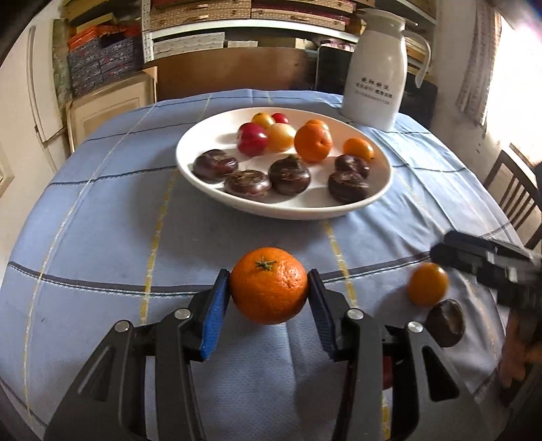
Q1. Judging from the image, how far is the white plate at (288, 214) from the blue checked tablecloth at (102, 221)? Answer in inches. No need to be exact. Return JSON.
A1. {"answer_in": 8}

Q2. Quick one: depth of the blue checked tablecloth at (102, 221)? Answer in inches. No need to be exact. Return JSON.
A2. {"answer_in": 7}

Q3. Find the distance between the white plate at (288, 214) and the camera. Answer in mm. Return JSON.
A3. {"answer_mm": 152}

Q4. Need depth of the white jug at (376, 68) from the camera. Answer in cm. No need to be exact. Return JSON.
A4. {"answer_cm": 30}

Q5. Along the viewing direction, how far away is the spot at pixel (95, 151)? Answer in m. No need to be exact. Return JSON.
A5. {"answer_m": 0.29}

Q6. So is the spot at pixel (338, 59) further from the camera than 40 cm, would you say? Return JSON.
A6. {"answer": true}

